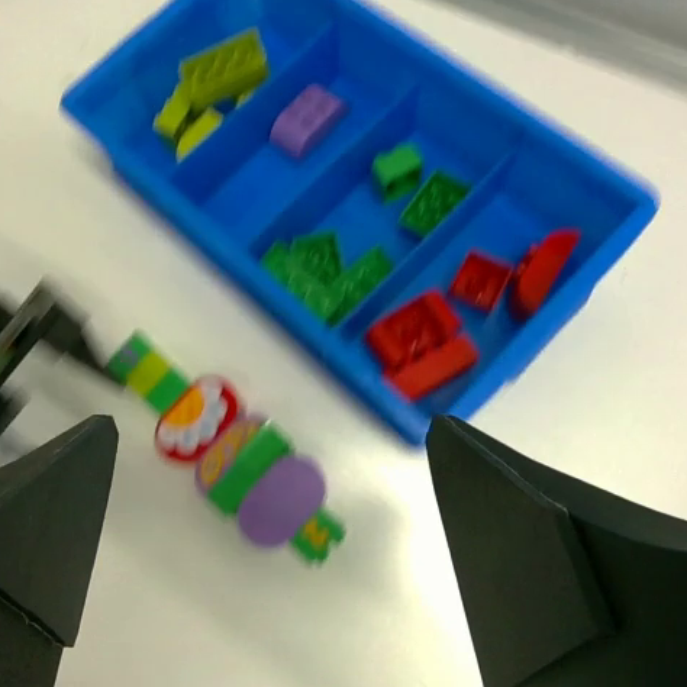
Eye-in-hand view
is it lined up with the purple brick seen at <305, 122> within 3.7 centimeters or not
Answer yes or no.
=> no
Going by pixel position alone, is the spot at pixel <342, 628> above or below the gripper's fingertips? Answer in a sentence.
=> The spot at pixel <342, 628> appears below the gripper's fingertips in the image.
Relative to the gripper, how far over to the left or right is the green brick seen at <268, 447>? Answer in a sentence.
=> I'd say 0.4 centimeters to the left.
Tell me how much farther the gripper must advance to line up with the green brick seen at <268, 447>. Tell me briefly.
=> About 10.5 centimeters along the axis.
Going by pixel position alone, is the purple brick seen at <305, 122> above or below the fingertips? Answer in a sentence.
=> The purple brick seen at <305, 122> appears above the fingertips in the 2D image.
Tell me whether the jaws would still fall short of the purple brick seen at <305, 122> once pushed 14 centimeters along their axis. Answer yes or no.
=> yes
